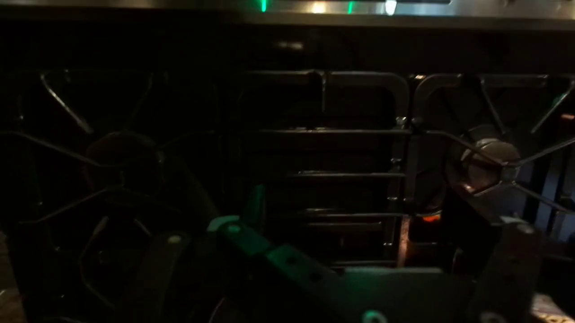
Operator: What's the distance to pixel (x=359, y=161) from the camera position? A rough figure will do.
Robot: About 0.40 m.
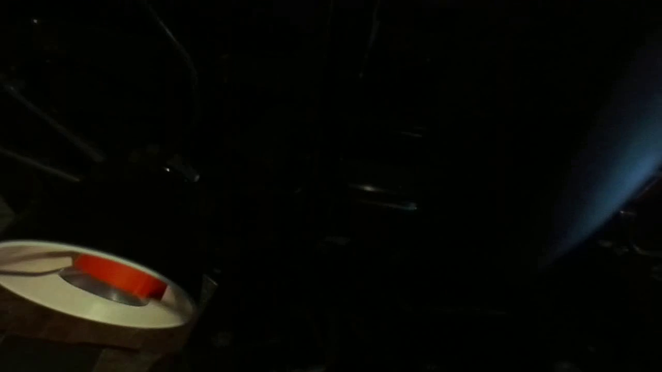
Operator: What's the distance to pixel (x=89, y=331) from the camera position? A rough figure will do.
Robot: About 0.41 m.
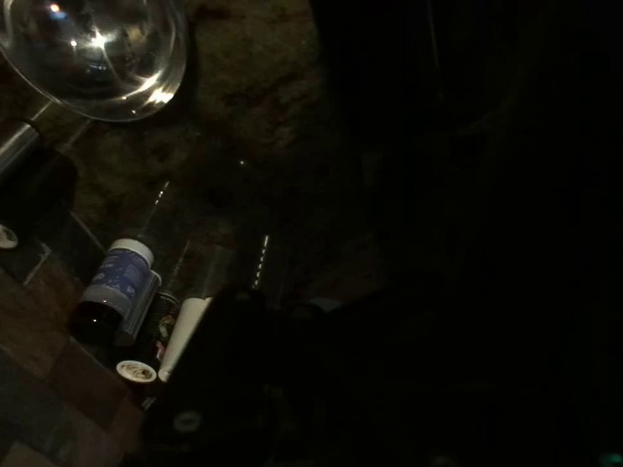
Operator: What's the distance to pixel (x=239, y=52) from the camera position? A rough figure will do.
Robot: About 0.35 m.
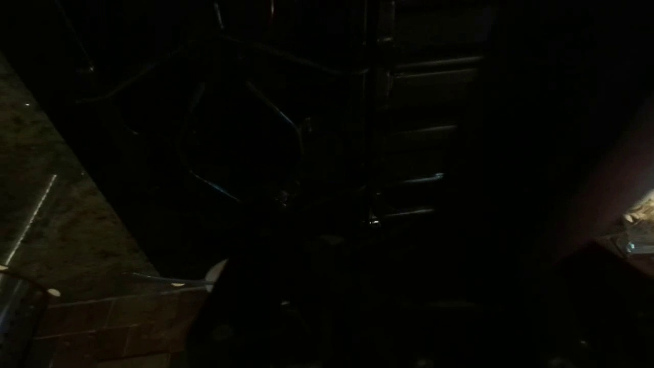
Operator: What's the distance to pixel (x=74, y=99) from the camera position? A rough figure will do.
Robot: About 0.30 m.
